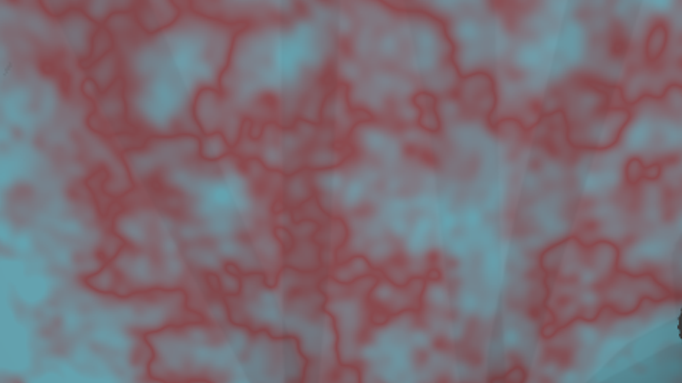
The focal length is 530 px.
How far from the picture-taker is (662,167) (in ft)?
0.356

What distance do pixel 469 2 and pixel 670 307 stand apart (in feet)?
0.267

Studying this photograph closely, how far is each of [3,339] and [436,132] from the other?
0.373 feet

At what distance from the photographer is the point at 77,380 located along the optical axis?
0.441 ft

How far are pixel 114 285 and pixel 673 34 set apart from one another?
13.4 centimetres

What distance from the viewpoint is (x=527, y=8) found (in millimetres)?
107

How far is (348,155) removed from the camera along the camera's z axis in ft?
0.383

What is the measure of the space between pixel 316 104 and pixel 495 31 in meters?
0.040

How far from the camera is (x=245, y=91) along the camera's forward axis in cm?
11.7

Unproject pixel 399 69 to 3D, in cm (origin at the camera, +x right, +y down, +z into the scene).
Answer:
(1.3, -2.6, 11.2)

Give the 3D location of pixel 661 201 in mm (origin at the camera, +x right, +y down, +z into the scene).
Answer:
(70, 2, 110)

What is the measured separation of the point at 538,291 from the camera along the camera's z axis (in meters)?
0.116

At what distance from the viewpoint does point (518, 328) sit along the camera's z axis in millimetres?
119

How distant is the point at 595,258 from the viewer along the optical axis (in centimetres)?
11.4

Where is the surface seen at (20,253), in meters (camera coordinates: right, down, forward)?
(-0.073, 0.015, 0.130)

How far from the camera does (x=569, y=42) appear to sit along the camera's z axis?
10.7 cm
